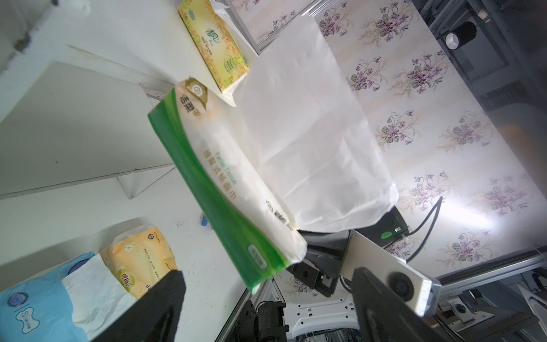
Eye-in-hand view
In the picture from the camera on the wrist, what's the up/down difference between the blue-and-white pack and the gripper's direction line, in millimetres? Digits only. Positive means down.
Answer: +153
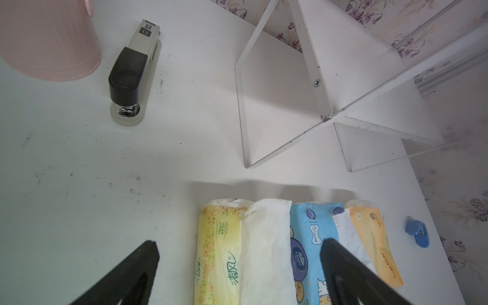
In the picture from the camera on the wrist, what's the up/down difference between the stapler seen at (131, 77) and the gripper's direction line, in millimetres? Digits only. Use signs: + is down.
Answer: -70
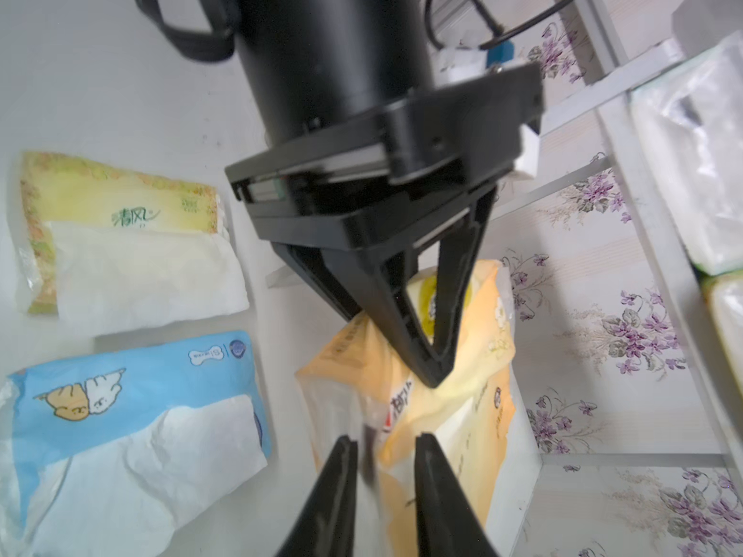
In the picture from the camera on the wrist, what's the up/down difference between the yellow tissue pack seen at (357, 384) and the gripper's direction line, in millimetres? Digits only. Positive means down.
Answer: -10
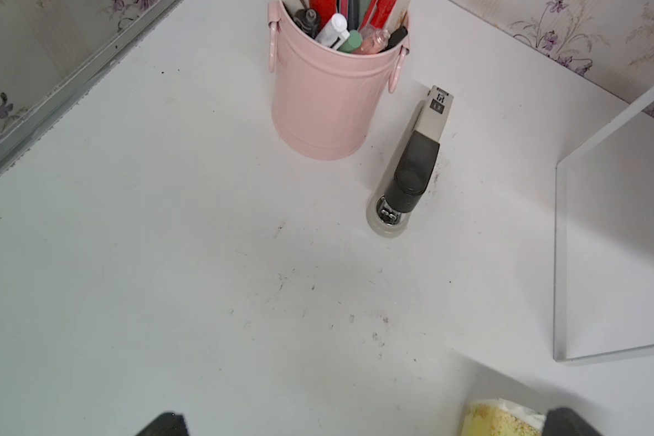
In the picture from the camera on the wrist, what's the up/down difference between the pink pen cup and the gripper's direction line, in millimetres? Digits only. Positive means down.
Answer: -48
